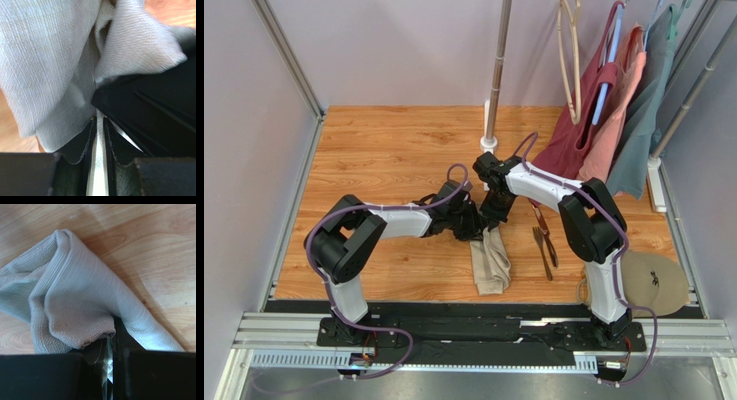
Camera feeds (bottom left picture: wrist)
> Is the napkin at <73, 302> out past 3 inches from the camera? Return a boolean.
True
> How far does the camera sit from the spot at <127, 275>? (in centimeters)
The camera is 11.9 centimeters from the spot at <127, 275>.
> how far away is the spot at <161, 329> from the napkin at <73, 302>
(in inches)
It's about 3.2 inches.
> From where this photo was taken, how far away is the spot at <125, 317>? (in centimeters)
12.4 centimeters or so.
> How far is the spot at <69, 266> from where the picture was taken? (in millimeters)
99 millimeters from the camera.
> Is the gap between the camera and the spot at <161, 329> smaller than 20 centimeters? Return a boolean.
True
